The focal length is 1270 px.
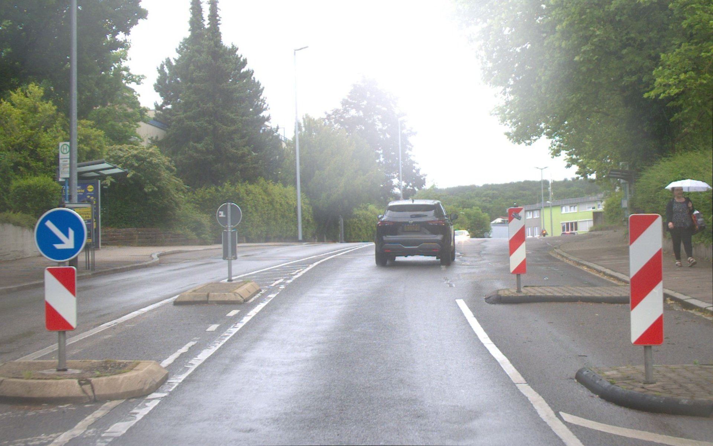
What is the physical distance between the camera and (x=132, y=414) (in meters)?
9.62

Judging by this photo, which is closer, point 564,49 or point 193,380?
point 193,380

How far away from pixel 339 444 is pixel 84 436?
169 cm

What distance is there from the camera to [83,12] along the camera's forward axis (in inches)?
1151

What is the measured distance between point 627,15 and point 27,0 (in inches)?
766

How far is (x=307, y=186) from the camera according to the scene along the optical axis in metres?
79.9

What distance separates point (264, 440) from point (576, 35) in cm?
2925

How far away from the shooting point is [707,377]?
31.8 ft

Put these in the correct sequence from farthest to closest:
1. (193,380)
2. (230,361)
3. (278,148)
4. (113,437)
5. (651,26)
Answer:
(278,148) > (651,26) > (230,361) > (193,380) > (113,437)

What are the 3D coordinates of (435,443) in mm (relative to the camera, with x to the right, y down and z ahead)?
(521, 1431, 8152)

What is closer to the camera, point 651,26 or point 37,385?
point 37,385

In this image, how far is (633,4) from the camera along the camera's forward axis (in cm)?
3424

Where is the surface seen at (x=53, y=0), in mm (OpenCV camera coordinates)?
(-6631, -4769, 28082)

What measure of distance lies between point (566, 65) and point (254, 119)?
2950 cm

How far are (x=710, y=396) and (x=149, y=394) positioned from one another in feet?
14.1

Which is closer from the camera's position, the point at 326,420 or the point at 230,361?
the point at 326,420

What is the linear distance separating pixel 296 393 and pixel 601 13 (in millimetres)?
26656

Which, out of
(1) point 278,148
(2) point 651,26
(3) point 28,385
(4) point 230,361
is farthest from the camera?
(1) point 278,148

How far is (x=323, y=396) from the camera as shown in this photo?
10.1 m

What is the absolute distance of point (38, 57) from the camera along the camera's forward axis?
1262 inches

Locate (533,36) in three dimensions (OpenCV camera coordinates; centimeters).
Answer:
(547, -550, 3876)

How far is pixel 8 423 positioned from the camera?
9732 millimetres

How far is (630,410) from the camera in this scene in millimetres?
9633
